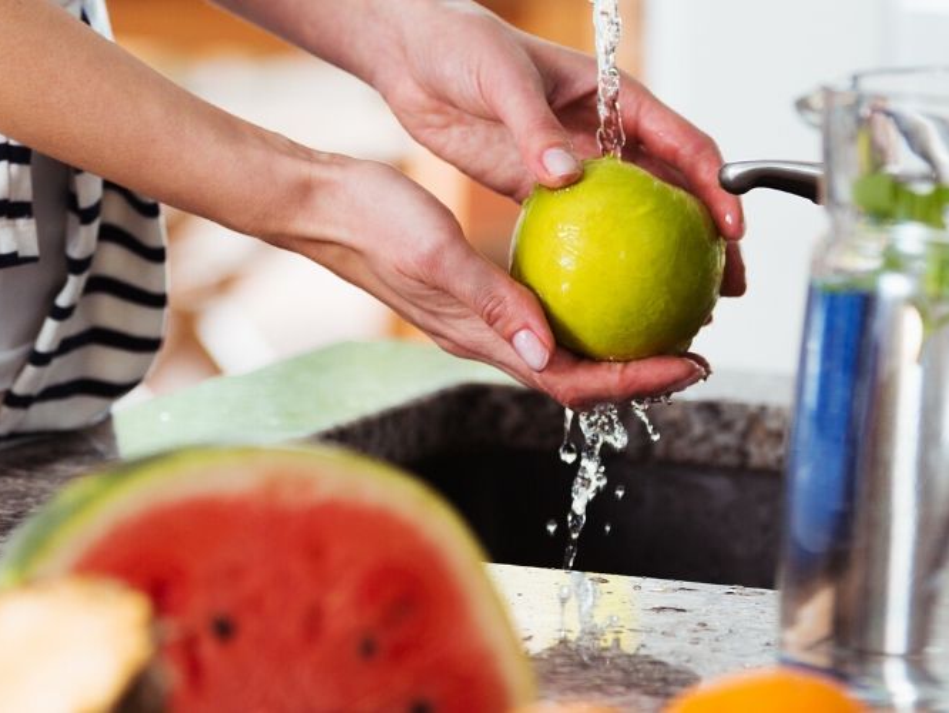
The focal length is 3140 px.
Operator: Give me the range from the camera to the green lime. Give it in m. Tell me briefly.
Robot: Around 1.21 m.
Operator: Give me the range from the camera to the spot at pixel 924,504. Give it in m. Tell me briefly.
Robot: Around 0.86 m.
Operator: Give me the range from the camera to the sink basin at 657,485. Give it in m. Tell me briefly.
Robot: Around 1.57 m.
